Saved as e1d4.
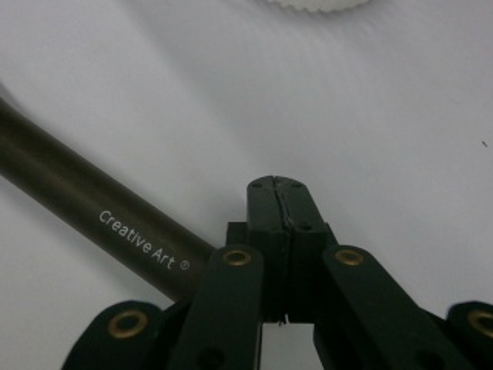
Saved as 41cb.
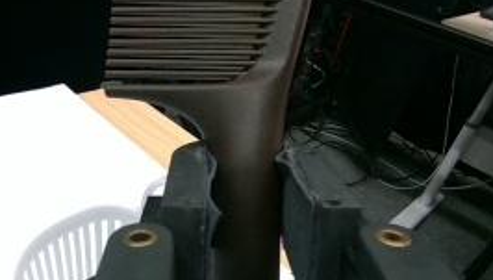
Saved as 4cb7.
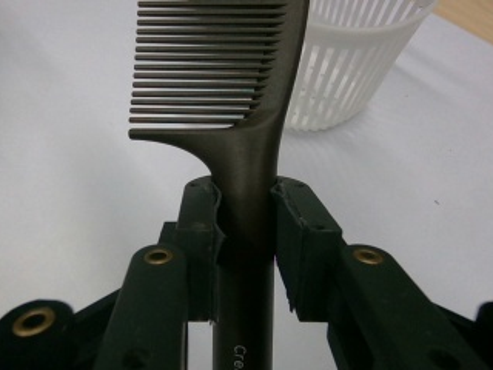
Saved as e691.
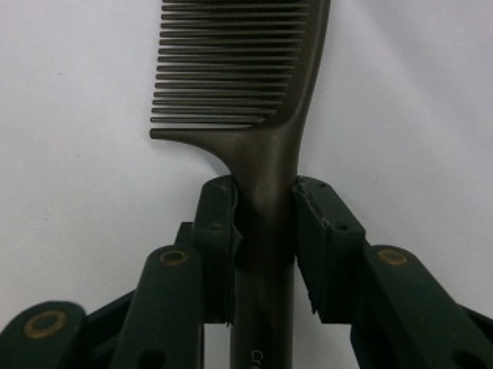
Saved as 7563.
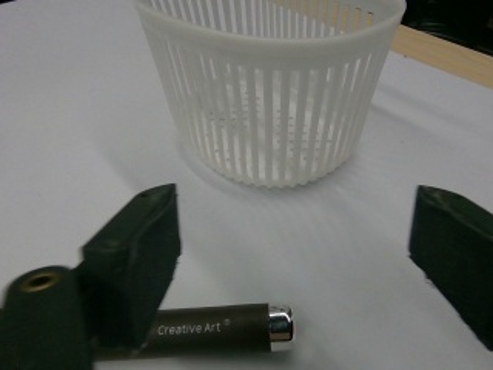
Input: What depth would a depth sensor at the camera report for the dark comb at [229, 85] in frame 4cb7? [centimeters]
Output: Maybe 8.6 cm.
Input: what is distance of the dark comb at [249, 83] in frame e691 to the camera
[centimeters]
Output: Roughly 8.7 cm.
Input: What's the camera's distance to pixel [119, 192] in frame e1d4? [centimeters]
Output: 8.9 cm from the camera.
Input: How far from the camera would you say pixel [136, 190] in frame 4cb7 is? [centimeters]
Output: The camera is 22.7 cm from pixel [136, 190] in frame 4cb7.
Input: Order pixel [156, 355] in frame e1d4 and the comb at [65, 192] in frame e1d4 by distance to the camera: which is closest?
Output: Pixel [156, 355] in frame e1d4, it seems.
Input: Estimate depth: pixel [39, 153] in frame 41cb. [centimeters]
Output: Its depth is about 41.3 cm.
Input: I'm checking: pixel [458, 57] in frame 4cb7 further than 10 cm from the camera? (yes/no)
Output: yes
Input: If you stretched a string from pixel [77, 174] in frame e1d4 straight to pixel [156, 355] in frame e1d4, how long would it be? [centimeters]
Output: Looks like 6.0 cm.
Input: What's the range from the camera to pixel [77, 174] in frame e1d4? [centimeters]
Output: Close to 9.1 cm.
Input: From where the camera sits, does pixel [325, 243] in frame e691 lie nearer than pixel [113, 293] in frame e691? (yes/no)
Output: yes
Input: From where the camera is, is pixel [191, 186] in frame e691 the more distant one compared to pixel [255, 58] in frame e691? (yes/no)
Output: yes
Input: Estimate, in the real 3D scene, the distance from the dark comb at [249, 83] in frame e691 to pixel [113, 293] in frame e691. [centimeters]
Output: Roughly 7.9 cm.
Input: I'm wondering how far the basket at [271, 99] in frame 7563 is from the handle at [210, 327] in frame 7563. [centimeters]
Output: It comes to 9.8 cm.
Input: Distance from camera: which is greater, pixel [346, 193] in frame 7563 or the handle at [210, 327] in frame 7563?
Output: Pixel [346, 193] in frame 7563, by depth.
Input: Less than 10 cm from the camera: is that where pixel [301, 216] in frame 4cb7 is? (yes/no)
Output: yes
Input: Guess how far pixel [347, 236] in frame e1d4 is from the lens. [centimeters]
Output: Its depth is about 12.2 cm.
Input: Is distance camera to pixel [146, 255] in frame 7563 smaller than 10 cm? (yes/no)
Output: yes
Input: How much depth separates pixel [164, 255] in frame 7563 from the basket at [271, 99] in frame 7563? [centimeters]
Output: Roughly 6.2 cm.
